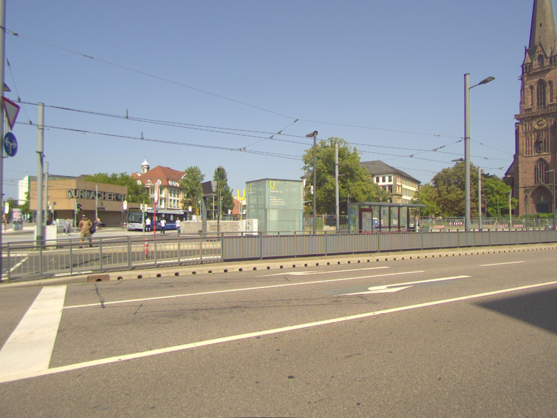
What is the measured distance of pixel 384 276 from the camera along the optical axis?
885 cm

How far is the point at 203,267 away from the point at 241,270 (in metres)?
1.12

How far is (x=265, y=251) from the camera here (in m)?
12.0

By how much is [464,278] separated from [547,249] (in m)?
13.4

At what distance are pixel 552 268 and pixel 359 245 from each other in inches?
243

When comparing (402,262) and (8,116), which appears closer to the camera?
(8,116)

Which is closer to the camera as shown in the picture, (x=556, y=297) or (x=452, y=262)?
(x=556, y=297)

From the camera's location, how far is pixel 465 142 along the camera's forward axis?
61.3 feet

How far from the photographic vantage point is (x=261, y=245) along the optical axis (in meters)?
11.9

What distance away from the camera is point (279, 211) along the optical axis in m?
25.2

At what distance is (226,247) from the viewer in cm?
1123

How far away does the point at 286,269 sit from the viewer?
10140 mm

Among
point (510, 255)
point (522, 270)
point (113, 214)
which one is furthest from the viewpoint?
point (113, 214)

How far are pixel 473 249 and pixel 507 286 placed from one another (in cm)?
1137

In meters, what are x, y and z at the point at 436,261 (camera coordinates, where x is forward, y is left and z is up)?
(12.47, -5.64, -1.82)

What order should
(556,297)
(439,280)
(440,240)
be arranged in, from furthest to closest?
(440,240) > (439,280) > (556,297)

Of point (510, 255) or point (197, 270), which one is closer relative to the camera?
point (197, 270)

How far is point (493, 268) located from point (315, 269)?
17.1ft

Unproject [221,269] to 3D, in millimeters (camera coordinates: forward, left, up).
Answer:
(10432, 1749, -1773)

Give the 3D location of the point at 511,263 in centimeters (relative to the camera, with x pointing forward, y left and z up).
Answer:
(1170, -777, -176)

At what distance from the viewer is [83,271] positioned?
8856 mm

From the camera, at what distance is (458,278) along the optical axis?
8489 mm

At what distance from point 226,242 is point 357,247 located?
5.89m
